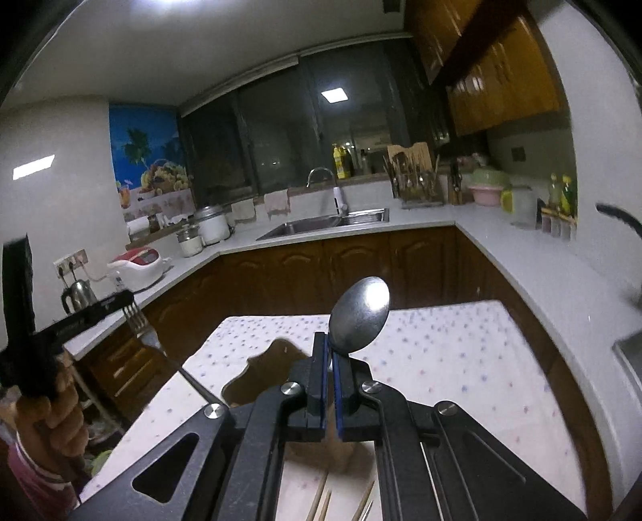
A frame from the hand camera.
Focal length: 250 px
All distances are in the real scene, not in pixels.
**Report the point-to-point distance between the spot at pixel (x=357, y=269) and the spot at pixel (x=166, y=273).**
A straight line from the spot at pixel (x=357, y=269) to the spot at pixel (x=166, y=273) would be 1.13 meters long.

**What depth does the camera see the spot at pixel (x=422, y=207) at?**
Judging by eye, the spot at pixel (x=422, y=207) is 1.46 meters from the camera.

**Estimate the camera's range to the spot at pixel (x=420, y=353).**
The spot at pixel (x=420, y=353) appears at a camera distance of 0.43 meters.

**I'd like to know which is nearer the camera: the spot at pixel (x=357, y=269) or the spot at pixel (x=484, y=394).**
Of the spot at pixel (x=357, y=269) and the spot at pixel (x=484, y=394), the shallower in depth is the spot at pixel (x=484, y=394).

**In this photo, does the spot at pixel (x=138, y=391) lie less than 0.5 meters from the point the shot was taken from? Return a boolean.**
false

